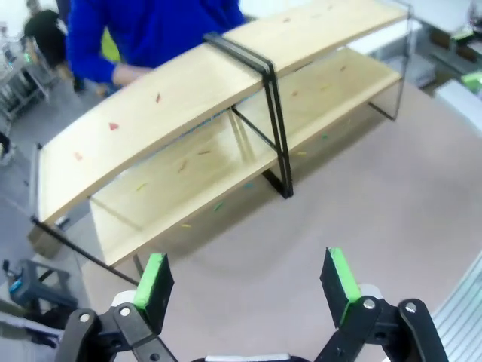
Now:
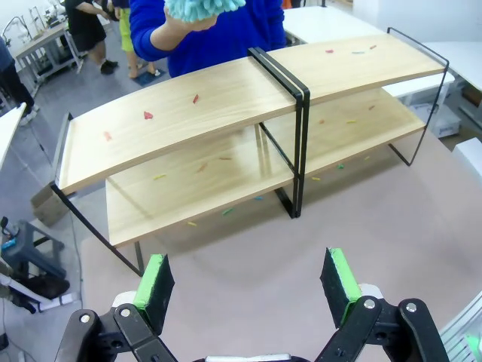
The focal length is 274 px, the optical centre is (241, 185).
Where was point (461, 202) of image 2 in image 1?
[453, 147]
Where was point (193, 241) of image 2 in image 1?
[191, 243]
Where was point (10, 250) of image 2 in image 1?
[17, 291]
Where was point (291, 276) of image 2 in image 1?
[297, 257]
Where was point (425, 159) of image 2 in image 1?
[408, 111]
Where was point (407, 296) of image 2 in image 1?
[418, 252]
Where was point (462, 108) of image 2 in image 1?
[434, 54]
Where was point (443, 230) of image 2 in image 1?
[442, 178]
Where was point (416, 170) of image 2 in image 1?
[401, 124]
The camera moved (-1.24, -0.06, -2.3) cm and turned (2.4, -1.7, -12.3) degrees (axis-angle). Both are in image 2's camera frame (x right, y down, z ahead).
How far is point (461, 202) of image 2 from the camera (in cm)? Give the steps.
In image 1: (453, 147)
Lens distortion: too large to triangulate
Depth by eye ≈ 62.0 cm
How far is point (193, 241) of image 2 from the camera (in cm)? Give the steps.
In image 1: (191, 243)
Lens distortion: small
Corrected for the turn = (191, 243) rotated by (-2.4, 1.7, 12.3) degrees = (186, 243)
Shift in x = 186 - 193 = -7 px, too small to triangulate
Depth by eye ≈ 66.3 cm
